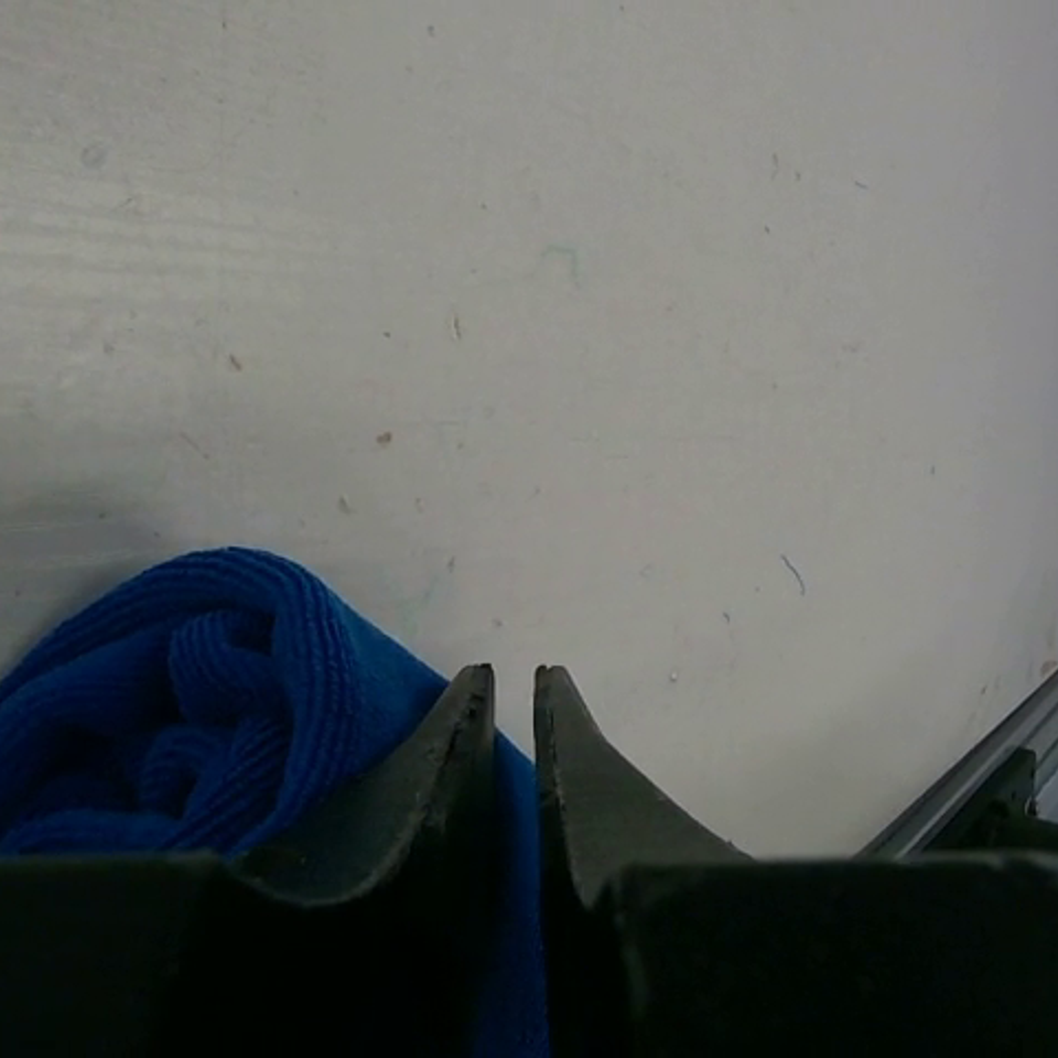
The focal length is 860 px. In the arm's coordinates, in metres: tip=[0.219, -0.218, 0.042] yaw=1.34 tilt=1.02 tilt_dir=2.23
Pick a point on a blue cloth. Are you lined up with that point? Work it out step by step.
Blue cloth: at (192, 710)
Where the gripper would land if lowered vertically: (389, 641)
Gap right in the picture ≈ -0.050 m
Gap up in the picture ≈ 0.003 m
Picture right, in the arm's axes = (cos(yaw), sin(yaw)) = (cos(1.34), sin(1.34)) = (0.229, 0.973)
Picture up, in the arm's axes = (-sin(yaw), cos(yaw)) = (-0.973, 0.229)
Move = gap right * picture right + gap up * picture up = -0.050 * (0.229, 0.973) + 0.003 * (-0.973, 0.229) = (-0.014, -0.048) m
Goal = tip + move = (0.219, -0.218) + (-0.014, -0.048) = (0.205, -0.266) m
Length of the move = sqrt((-0.014)^2 + (-0.048)^2) = 0.050 m
Lined up (within 0.02 m)? 0.050 >= 0.02, so no
